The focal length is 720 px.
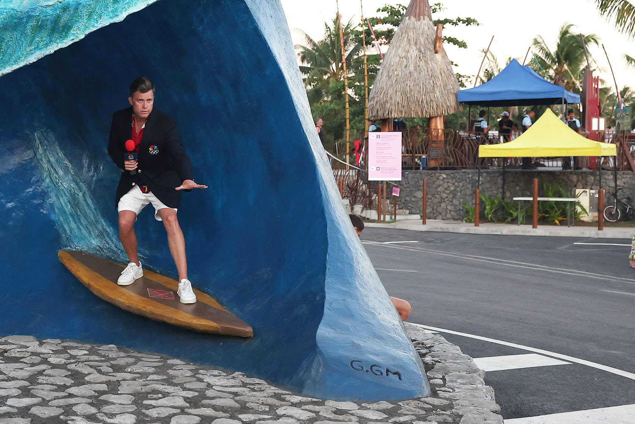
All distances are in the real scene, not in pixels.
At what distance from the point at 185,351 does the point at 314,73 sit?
39.8 m

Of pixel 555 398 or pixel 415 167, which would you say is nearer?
pixel 555 398

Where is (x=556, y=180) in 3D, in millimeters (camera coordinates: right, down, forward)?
(7325, -952, 21891)

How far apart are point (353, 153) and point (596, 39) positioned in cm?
2058

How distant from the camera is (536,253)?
1462 centimetres

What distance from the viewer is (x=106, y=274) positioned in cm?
545

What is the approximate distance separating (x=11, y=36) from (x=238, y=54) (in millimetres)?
1616

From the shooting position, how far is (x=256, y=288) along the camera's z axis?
17.1 ft

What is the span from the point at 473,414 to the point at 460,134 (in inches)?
782

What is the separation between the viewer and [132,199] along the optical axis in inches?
205

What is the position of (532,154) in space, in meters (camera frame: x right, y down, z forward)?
(5.66, -1.51, 18.81)

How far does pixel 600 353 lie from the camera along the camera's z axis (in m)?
6.73

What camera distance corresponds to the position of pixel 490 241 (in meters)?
16.9

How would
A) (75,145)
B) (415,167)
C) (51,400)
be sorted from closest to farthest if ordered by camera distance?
(51,400)
(75,145)
(415,167)

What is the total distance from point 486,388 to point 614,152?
16.6m

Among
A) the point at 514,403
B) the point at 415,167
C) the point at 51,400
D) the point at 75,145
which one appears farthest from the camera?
the point at 415,167

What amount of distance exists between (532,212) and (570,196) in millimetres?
1253

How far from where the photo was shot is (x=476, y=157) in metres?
23.1

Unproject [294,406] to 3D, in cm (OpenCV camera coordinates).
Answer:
(-13, 109, 402)

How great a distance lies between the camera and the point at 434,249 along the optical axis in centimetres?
1526

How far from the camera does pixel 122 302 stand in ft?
16.1

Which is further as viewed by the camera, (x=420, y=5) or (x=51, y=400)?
(x=420, y=5)

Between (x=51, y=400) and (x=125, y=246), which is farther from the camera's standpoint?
(x=125, y=246)
